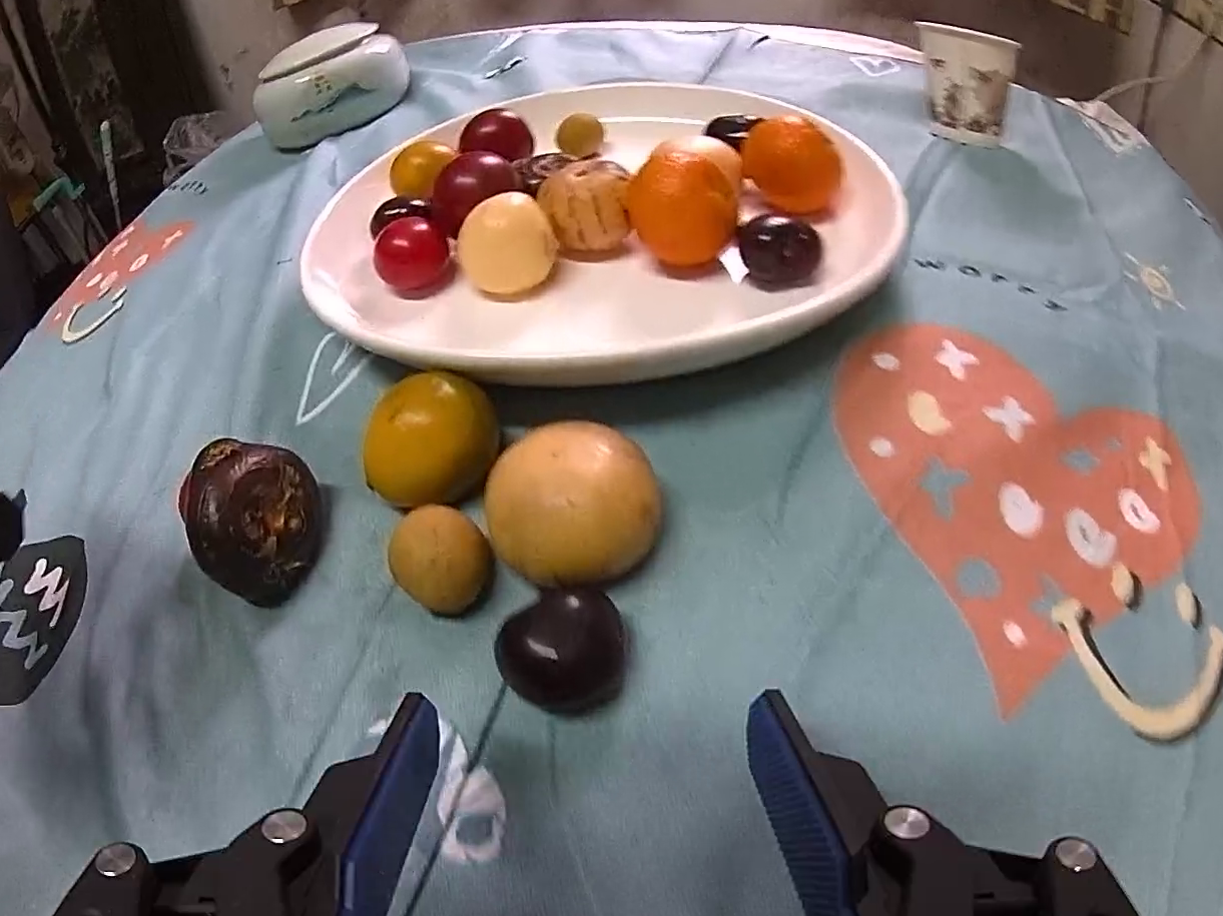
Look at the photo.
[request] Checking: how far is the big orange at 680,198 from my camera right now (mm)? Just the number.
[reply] 191
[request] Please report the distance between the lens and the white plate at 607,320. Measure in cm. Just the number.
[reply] 20.8
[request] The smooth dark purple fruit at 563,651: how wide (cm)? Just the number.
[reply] 3.1
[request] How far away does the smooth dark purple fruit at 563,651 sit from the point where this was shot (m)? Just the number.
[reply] 0.138
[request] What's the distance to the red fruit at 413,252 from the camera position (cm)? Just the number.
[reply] 21.4
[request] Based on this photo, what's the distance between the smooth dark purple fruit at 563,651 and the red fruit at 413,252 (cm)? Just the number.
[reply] 17.0
